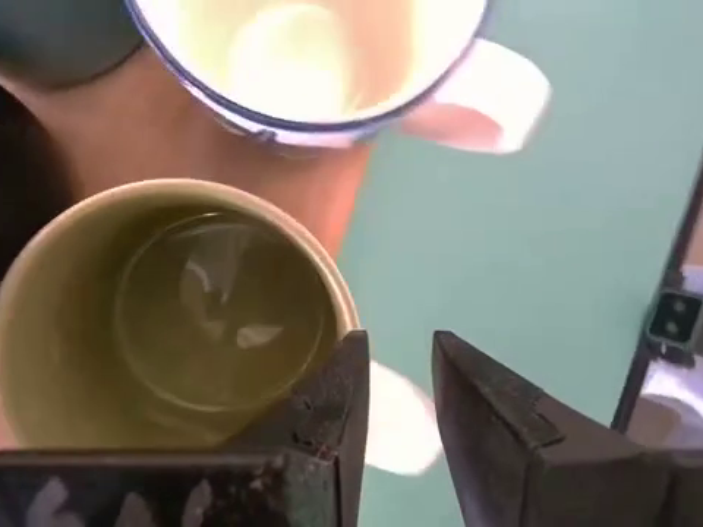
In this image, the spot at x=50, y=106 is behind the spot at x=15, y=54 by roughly 36 millimetres.
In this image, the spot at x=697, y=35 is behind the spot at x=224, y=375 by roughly 227 millimetres.
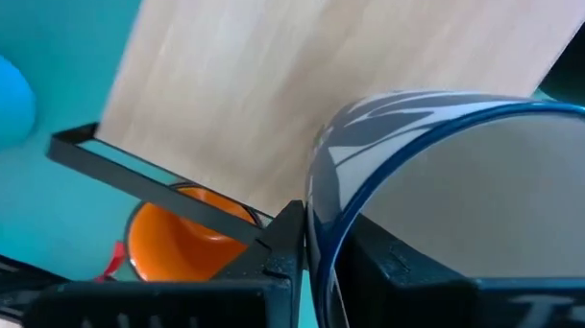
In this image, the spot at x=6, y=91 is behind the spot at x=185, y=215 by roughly 126 millimetres.
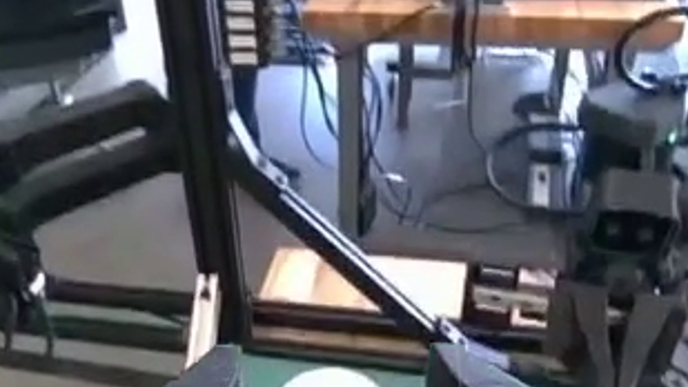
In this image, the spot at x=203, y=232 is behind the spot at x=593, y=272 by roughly 140 millimetres.
